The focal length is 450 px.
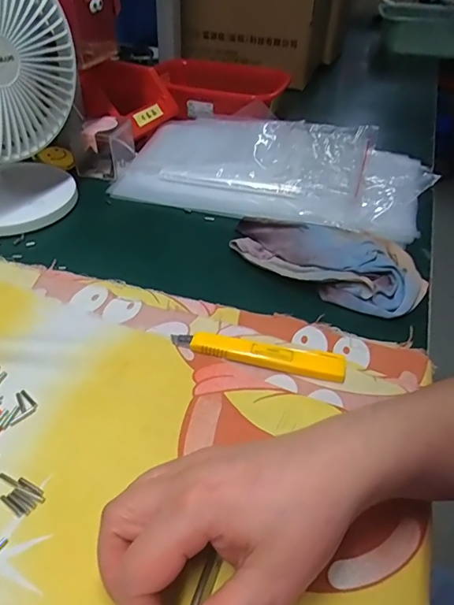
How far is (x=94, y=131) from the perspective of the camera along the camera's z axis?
0.51m

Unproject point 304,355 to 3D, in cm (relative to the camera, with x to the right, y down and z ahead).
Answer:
(5.7, 3.9, 32.9)

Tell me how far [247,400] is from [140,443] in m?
0.08

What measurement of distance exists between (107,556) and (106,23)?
505mm

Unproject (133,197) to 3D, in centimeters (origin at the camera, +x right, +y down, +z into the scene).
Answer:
(-10.8, -12.1, 52.0)

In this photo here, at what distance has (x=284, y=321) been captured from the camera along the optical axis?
365mm

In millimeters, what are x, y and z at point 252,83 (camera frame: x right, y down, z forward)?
(42, -359, 740)

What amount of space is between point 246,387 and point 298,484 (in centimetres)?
11.9

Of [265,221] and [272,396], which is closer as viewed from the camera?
[272,396]

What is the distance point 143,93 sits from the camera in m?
0.63

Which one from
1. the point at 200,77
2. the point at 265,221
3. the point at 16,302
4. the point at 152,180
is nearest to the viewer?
the point at 16,302

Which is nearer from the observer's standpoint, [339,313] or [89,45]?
[339,313]

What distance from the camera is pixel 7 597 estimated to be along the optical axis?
0.22 meters

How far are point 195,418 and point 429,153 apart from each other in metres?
0.51

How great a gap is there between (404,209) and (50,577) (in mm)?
443

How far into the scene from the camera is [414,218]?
47.3 cm

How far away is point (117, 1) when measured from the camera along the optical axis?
49.6cm

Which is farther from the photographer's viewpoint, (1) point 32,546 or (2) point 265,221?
(2) point 265,221

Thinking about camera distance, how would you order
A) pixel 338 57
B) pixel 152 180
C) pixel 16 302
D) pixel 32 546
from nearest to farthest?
pixel 32 546, pixel 16 302, pixel 152 180, pixel 338 57

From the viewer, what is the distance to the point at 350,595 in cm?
22.3

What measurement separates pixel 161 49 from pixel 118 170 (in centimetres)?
34.3

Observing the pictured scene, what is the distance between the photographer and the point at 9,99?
1.297ft

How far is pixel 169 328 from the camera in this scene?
0.35m
